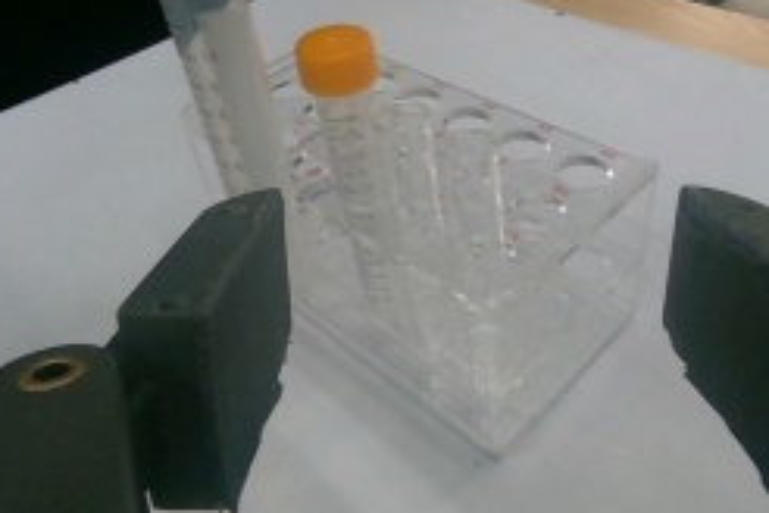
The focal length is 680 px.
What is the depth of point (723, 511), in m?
0.200
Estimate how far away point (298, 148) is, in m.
0.237
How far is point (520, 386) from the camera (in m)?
0.223
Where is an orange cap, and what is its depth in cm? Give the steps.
Pixel: (332, 51)
Opposite edges: (298, 60), (373, 60)
Size in pixels = 373 - 298 = 75 px
Actual size ≈ 1.9 cm
Depth = focal length * actual size / size in pixels = 680 * 1.9 / 75 = 17.2 cm
